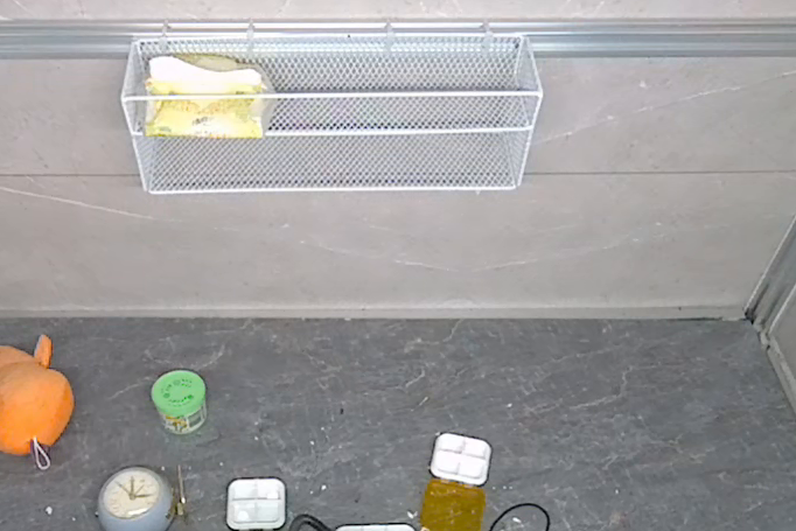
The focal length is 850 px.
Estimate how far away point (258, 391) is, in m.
1.148
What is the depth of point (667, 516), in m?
1.025
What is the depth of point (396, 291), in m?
1.240
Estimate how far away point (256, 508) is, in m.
1.014
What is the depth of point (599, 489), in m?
1.050
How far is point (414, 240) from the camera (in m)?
1.174
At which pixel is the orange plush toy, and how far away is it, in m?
(23, 402), 1.030 m
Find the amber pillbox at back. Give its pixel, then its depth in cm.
(453, 500), 104.0 cm
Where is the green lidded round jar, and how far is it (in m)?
(179, 396), 1.078 m
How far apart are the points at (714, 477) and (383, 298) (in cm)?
50.0
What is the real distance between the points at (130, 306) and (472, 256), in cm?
50.4
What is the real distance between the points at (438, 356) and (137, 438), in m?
0.426
